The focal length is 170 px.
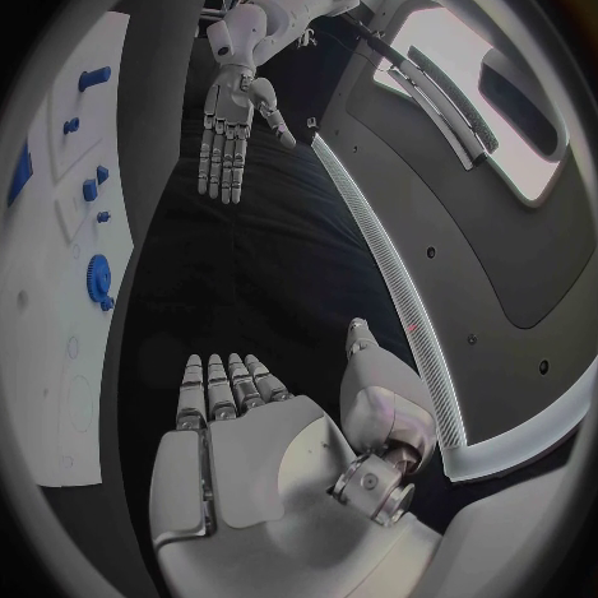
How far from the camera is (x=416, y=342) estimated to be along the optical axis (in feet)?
3.740

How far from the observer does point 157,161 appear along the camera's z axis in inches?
13.37

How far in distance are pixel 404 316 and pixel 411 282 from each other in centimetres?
23.9

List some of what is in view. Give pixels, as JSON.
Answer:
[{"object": "task board", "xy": [45, 362]}]

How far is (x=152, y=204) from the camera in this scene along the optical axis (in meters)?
0.374

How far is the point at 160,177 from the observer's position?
15.42 inches

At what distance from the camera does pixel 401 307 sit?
1304 millimetres

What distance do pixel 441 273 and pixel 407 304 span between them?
0.350 meters

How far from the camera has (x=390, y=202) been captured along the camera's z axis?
1.327m

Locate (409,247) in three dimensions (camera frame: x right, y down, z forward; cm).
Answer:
(97.0, -35.7, 129.8)

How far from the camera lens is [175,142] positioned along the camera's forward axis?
449 millimetres

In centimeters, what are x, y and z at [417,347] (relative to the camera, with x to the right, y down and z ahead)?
(91.8, 29.9, 112.7)

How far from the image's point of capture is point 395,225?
1.352 m
